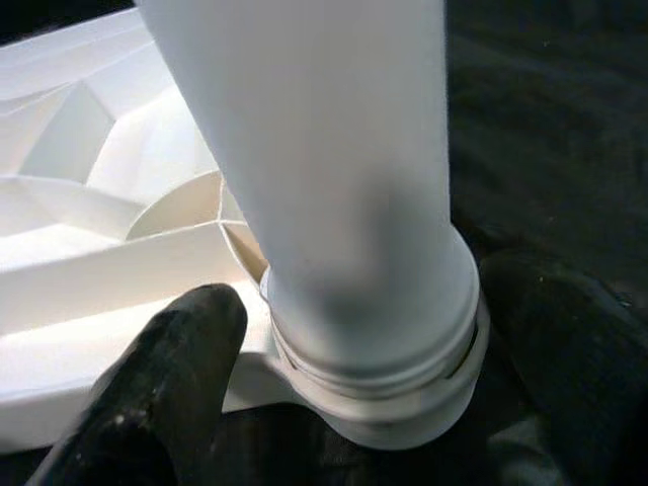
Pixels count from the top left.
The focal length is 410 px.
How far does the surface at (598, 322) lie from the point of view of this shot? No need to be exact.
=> around 6 centimeters
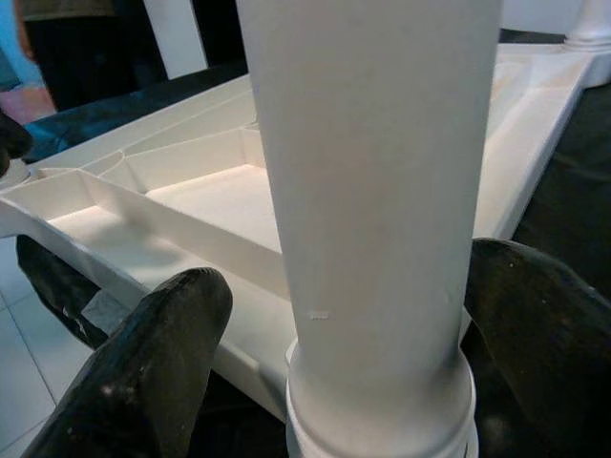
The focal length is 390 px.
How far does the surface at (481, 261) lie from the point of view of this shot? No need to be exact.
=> around 8 centimeters
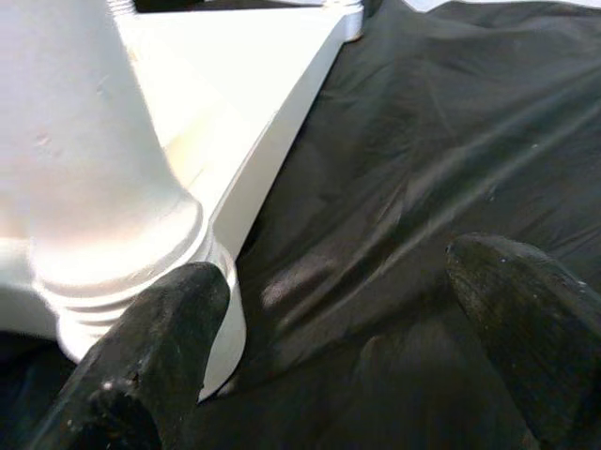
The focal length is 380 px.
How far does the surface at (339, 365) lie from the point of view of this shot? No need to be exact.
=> around 15 centimeters
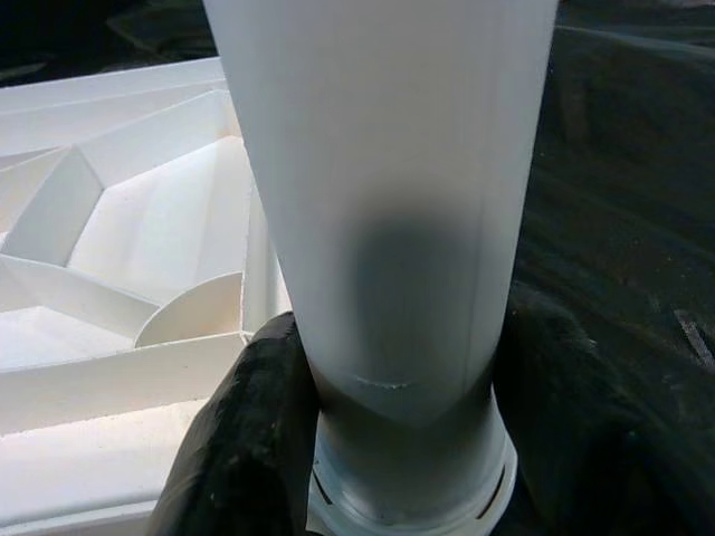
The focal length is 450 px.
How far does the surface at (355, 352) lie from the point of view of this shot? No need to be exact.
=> around 6 centimeters
